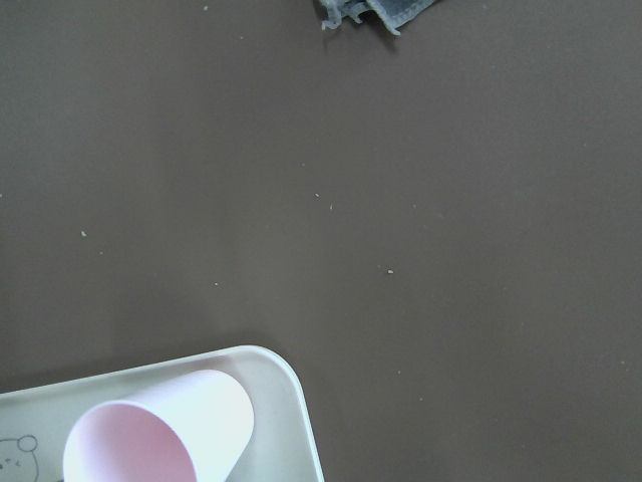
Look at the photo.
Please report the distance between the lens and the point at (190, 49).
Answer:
About 11.6 in from the camera.
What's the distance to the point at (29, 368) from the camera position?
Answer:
About 13.4 in from the camera.
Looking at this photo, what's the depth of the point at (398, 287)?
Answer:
I'd estimate 10.4 in.
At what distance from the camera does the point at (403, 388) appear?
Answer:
10.4 in, roughly.
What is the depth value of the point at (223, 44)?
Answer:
About 11.3 in from the camera.
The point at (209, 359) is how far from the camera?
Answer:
Roughly 11.7 in.
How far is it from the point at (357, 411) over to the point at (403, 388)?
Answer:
approx 1.2 in
